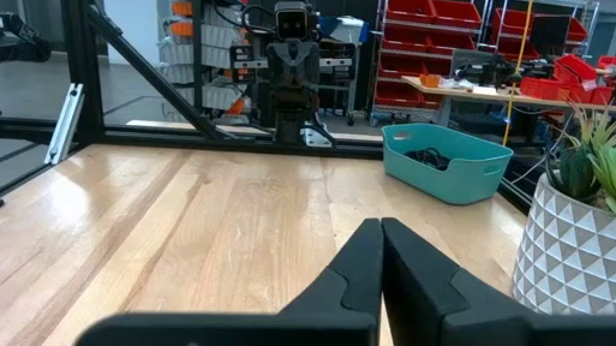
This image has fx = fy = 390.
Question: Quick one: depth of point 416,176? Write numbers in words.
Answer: Sixty-one centimetres.

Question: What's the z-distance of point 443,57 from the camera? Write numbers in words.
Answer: Four hundred fourteen centimetres.

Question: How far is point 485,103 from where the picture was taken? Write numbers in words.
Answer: Three hundred twenty-two centimetres.

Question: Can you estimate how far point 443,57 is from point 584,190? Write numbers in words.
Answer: Four hundred twenty-five centimetres.

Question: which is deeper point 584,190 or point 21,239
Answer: Point 21,239.

